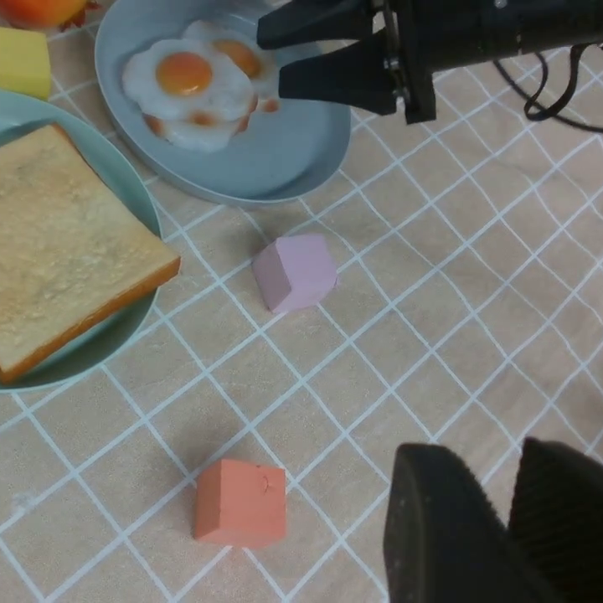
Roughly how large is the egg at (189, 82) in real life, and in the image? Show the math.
True size: about 9.4 cm
Edges: (122, 76), (254, 88)
Apparent size = sqrt((254 - 122)^2 + (88 - 76)^2) = 133 px
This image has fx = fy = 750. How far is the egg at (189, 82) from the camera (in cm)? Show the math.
Distance = focal length * true size / apparent size = 750 * 9.4 / 133 = 53.0 cm
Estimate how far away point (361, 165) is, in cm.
55.8
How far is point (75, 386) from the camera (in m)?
0.406
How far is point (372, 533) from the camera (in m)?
0.427
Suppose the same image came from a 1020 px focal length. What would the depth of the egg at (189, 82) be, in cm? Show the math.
Distance = focal length * true size / apparent size = 1020 * 9.4 / 133 = 72.1 cm
